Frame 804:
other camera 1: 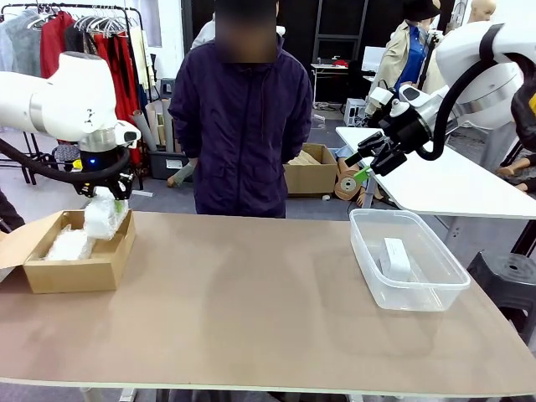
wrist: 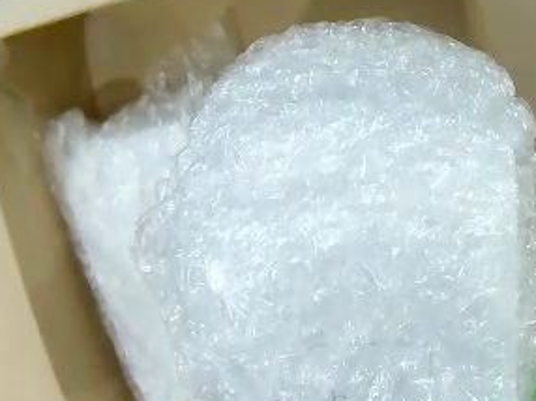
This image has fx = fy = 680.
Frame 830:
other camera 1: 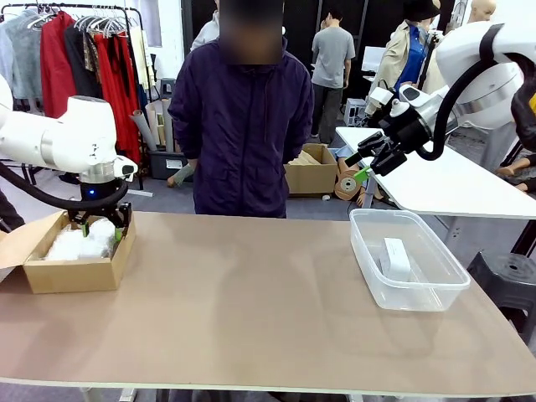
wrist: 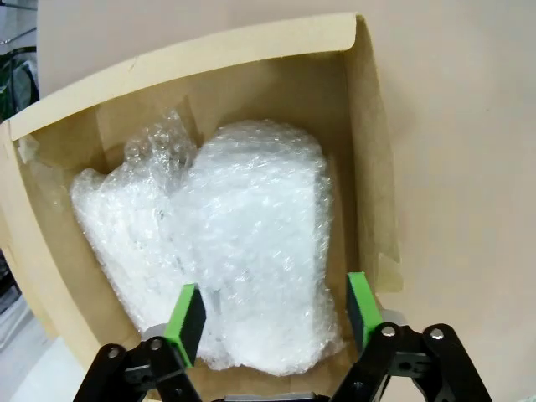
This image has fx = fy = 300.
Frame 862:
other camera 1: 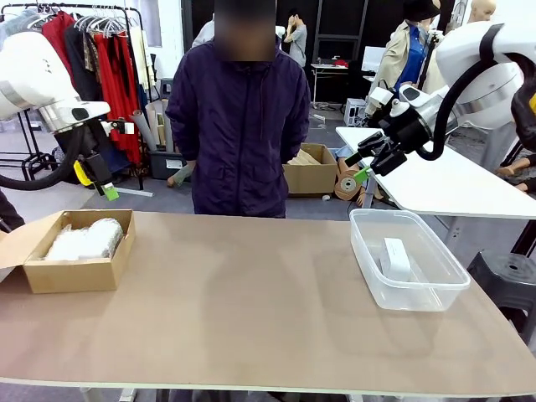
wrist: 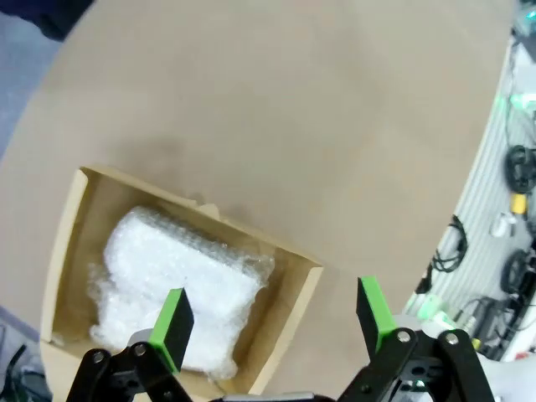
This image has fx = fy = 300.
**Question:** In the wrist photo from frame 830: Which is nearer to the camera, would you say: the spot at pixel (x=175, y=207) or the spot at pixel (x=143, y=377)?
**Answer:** spot at pixel (x=143, y=377)

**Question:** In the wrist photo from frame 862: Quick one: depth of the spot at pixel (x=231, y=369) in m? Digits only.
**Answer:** 0.313

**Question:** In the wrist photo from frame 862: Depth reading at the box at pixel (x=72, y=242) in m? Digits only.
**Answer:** 0.239

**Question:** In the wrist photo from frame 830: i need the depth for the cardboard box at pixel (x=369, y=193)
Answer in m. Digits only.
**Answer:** 0.144

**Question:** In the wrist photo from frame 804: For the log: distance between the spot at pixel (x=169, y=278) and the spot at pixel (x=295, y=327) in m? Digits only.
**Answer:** 0.024

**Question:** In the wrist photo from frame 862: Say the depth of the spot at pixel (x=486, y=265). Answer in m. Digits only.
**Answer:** 0.680

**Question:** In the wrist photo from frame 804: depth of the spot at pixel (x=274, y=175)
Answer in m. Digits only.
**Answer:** 0.112

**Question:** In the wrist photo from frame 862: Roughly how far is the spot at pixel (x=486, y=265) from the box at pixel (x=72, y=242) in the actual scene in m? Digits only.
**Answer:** 0.904

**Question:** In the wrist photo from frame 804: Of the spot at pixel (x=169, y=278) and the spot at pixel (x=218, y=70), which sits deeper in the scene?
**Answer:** spot at pixel (x=218, y=70)

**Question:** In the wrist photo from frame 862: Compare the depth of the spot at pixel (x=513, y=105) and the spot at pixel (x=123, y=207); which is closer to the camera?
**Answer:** spot at pixel (x=123, y=207)

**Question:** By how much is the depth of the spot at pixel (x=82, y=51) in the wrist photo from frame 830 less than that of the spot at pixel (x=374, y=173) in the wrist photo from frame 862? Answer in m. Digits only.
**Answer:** 0.207

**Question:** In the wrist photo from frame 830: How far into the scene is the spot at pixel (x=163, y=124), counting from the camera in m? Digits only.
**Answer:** 0.160

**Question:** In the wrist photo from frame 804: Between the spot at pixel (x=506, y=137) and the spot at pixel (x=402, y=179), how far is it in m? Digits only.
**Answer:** 0.019

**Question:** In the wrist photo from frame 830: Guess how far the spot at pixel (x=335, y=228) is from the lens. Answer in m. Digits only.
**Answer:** 0.216

